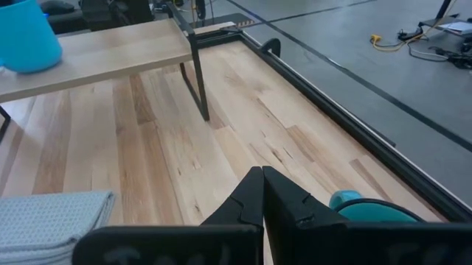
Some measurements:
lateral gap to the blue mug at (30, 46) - left 0.309m
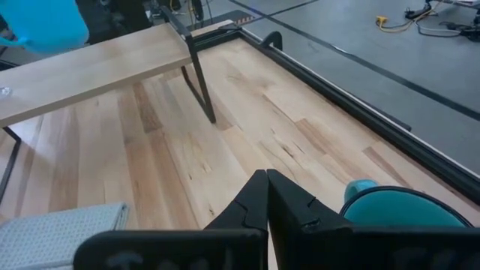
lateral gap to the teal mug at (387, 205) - right 0.131m
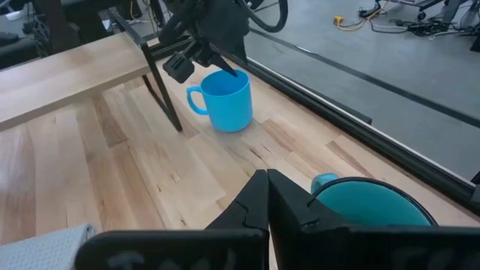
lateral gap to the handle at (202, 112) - left 0.084m
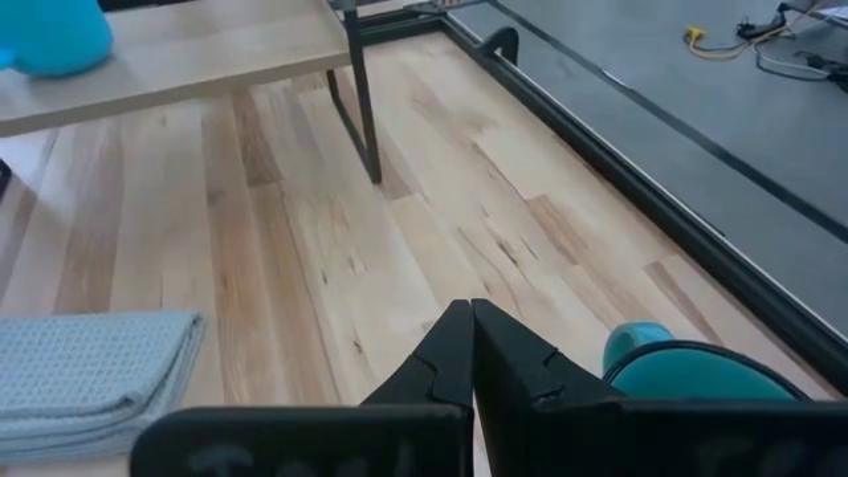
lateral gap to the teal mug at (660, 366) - right 0.111m
